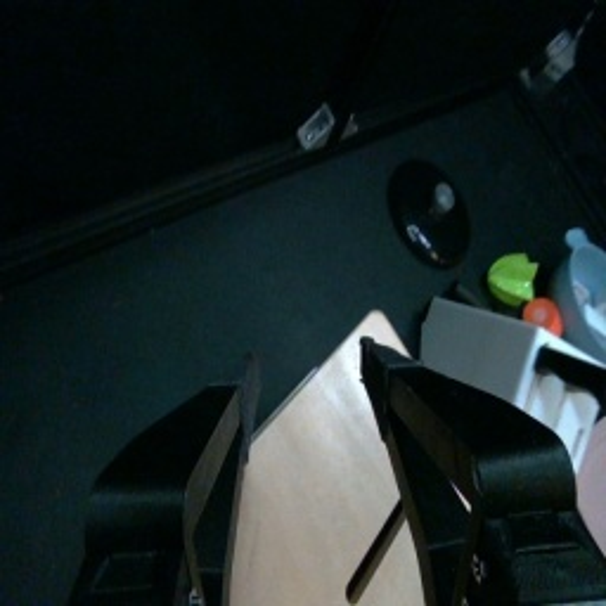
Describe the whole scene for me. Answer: A black two-fingered gripper reaches over a dark surface with a pale wooden board beneath it. To the right are a shiny black lid, a white box-like object, small green and orange items, and part of a light blue container. The top of the picture is very dark, with a raised edge and some metallic-looking fittings.
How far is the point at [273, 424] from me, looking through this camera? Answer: Roughly 19.1 centimetres.
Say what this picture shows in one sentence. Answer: It shows a robot gripper above a wooden board on a dark surface, with a black lid and several kitchen-like items off to the right.
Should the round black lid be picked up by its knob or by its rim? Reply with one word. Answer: Knob
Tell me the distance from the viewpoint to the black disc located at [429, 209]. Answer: Roughly 42.7 centimetres.
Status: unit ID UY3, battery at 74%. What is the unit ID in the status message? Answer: The unit ID is UY3.
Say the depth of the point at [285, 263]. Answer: Roughly 35.1 centimetres.
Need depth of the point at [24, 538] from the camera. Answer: Roughly 22.6 centimetres.
